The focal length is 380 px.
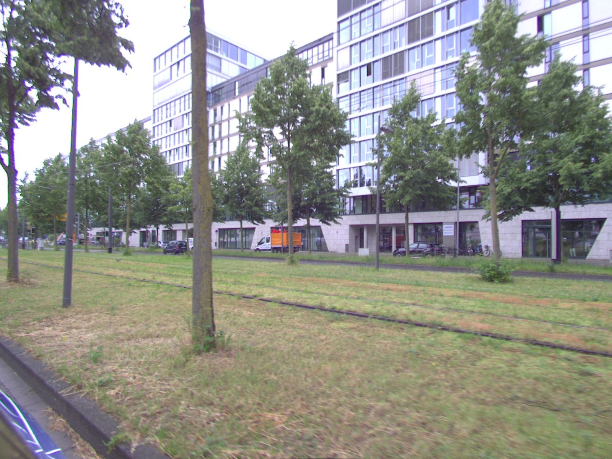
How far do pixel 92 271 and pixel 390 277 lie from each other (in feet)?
39.7

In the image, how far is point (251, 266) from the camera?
19.1m

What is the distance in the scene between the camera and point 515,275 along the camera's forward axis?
40.7 ft

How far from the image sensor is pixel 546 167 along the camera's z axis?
848 inches

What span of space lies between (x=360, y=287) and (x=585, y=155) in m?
16.4

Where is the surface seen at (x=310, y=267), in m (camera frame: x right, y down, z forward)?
(0.22, 1.64, 16.85)

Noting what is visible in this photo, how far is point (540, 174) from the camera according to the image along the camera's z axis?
22409 millimetres

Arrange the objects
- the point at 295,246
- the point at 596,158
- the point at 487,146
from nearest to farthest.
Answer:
the point at 487,146
the point at 596,158
the point at 295,246

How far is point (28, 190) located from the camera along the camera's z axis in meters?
46.6

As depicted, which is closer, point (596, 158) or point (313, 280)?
point (313, 280)

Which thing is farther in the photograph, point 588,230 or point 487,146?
point 588,230

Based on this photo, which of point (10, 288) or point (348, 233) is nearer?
point (10, 288)

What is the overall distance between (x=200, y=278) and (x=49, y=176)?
42.1 meters

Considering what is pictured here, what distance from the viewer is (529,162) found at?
76.3 ft

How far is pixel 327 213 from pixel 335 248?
16.1 metres

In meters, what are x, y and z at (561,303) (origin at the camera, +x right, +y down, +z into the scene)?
(5.20, 1.46, 7.51)

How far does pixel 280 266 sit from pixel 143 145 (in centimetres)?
2070

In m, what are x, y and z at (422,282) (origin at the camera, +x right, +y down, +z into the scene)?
(3.59, 1.57, 11.52)

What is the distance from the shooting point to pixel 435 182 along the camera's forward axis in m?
25.4

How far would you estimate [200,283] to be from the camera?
11.5 meters

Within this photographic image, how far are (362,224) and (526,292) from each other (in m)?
38.9

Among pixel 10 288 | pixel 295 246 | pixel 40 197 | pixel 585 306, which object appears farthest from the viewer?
pixel 40 197

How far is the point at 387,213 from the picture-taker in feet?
145
